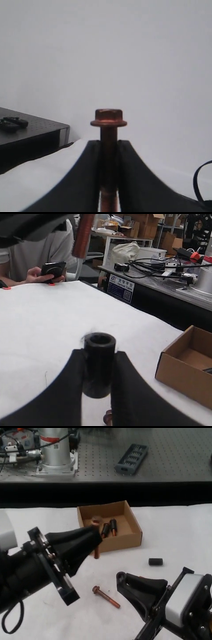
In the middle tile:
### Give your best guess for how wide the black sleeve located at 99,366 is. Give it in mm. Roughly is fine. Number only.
14

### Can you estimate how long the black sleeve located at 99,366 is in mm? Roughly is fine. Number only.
36

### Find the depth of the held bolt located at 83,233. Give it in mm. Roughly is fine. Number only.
129

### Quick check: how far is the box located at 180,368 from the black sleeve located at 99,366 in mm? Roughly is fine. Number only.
239

